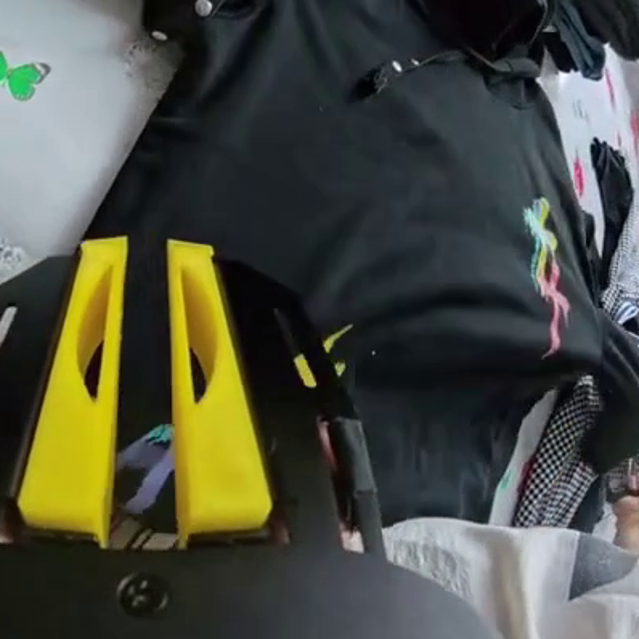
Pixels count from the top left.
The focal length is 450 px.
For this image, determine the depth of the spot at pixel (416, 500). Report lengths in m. 0.517 m
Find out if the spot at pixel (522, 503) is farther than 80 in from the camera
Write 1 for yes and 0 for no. 0
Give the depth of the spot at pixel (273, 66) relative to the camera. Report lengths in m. 0.292 m
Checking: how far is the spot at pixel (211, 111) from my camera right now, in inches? 10.4 in
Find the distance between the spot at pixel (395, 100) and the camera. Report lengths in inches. 15.4 in
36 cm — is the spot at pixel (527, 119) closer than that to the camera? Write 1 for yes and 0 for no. 0
